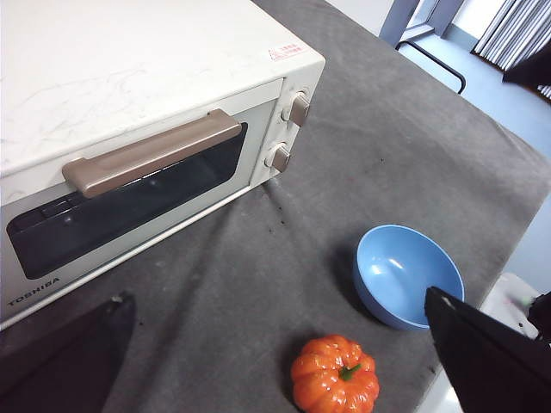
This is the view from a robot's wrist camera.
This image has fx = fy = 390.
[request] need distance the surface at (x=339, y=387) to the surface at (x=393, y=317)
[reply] approx. 108 millimeters
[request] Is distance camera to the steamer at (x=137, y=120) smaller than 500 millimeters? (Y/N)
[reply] Y
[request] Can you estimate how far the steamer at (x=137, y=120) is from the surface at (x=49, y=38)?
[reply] approx. 112 millimeters
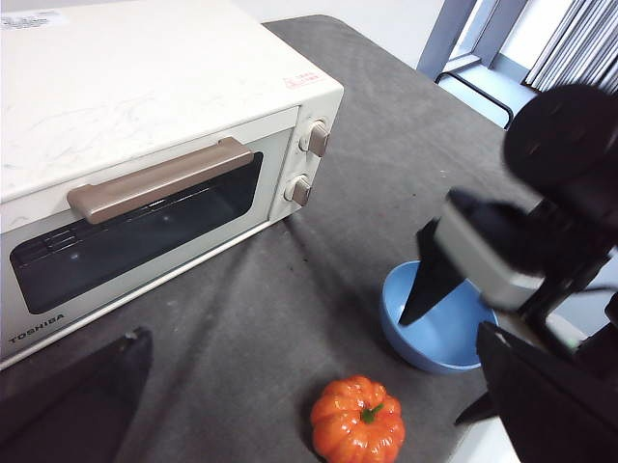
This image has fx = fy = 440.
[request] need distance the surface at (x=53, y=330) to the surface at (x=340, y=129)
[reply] approx. 548 millimeters
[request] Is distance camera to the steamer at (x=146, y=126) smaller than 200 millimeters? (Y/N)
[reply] N
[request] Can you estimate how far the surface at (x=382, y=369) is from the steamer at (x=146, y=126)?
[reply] approx. 339 millimeters
